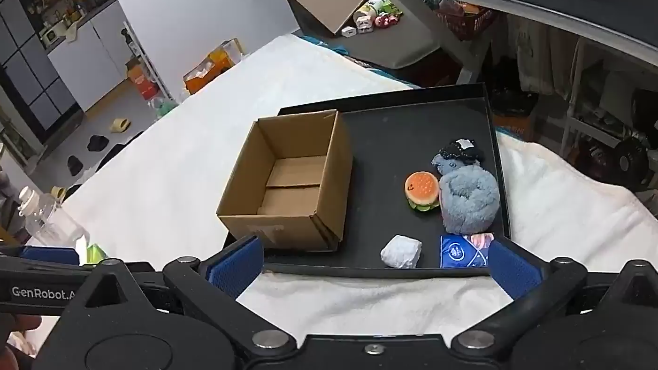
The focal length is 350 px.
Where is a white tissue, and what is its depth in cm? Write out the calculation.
Pixel: (400, 251)
Edges: (384, 247), (418, 258)
Apparent size = √((418 − 384)² + (258 − 247)²) = 36 px
Real size ≈ 4.5 cm
Distance from the camera = focal length × real size / apparent size = 350 × 4.5 / 36 = 43.8 cm
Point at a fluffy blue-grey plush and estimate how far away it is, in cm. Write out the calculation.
Pixel: (470, 196)
Edges: (440, 192), (496, 181)
Apparent size = √((496 − 440)² + (192 − 181)²) = 57 px
Real size ≈ 7.1 cm
Distance from the camera = focal length × real size / apparent size = 350 × 7.1 / 57 = 43.6 cm
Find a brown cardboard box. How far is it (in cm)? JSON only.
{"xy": [288, 186], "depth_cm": 56.2}
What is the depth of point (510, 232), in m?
0.422
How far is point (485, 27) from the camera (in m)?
0.826
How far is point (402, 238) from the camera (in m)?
0.436
